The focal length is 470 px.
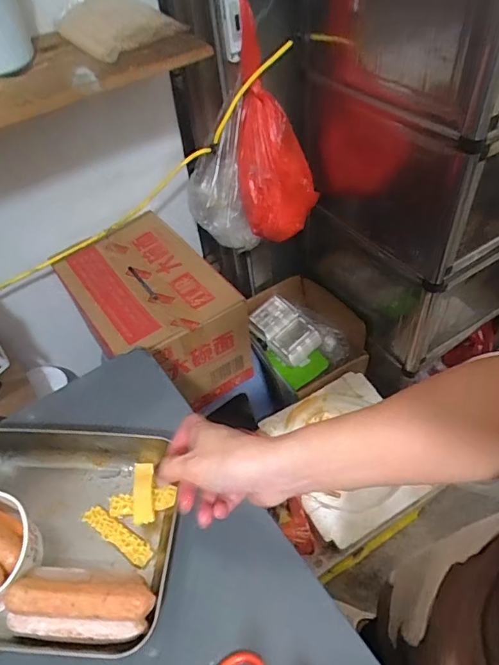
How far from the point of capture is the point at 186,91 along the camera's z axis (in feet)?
2.910

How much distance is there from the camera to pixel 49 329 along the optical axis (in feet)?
3.470

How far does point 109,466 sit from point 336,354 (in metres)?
0.799

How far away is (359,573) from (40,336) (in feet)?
3.188

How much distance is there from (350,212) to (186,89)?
0.555 metres

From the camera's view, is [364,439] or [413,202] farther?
[413,202]

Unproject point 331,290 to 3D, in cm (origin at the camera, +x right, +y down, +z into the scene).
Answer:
(21.7, -11.0, 122.8)

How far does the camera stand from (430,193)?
107.5cm

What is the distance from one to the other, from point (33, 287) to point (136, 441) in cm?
59.2

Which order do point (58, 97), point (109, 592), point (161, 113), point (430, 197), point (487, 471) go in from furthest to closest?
point (430, 197) → point (161, 113) → point (58, 97) → point (109, 592) → point (487, 471)

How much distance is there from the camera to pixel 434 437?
1.110 ft

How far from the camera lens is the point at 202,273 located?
2.842ft

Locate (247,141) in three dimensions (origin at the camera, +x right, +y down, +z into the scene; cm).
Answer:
(-0.4, -35.2, 86.0)

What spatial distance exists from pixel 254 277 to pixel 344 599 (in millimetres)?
827

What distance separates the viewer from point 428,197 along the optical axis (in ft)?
3.590

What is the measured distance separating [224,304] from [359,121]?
1.317ft

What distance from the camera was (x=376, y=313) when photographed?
126.2cm

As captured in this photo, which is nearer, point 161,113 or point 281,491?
point 281,491

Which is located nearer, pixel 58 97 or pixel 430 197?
pixel 58 97

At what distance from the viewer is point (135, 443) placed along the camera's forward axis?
513 millimetres

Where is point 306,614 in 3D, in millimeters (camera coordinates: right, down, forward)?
(52, 258, 427)

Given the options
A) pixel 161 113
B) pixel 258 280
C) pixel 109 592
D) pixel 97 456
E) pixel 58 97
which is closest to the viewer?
pixel 109 592

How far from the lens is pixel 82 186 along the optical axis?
1061 mm
